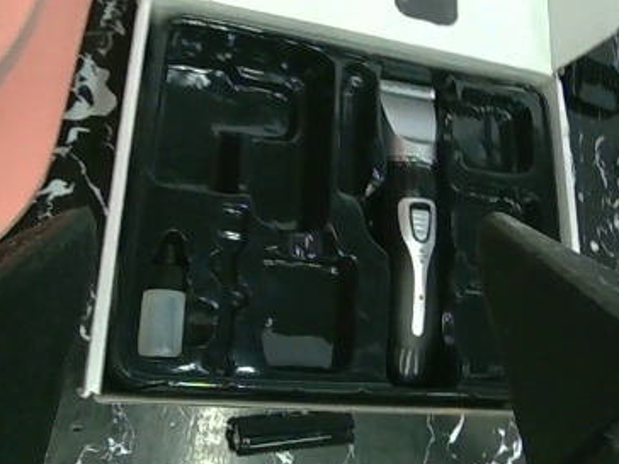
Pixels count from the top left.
- After rotating the image 180 degrees, does the small white bottle at (159, 322) appear to the left of the clipper at (414, 238)?
- no
- Would the clipper at (414, 238) survive a crop that discards everything to the left of the gripper?
- yes
- As the wrist camera sees it, which direction, left or right, takes the gripper away from contact with the small white bottle at (159, 322)?
- right
